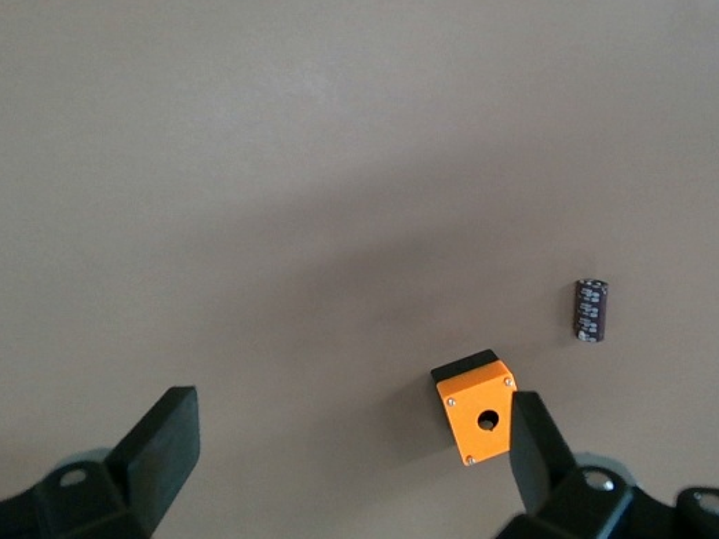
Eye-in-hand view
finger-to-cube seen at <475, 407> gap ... 386 millimeters.
